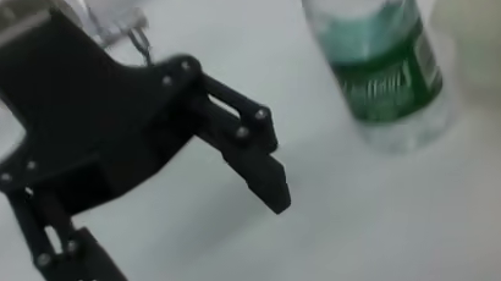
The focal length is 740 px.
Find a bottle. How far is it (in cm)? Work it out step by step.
Position in the image: (361, 7)
Endpoints: (318, 41), (417, 7)
Size in the image = √((417 - 318)² + (41 - 7)²) = 105 px
Physical size ≈ 5.6 cm
Distance = focal length × physical size / size in the image = 740 × 5.6 / 105 = 39.5 cm
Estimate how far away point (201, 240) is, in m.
0.495
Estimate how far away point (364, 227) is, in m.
0.436
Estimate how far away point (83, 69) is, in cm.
31.0
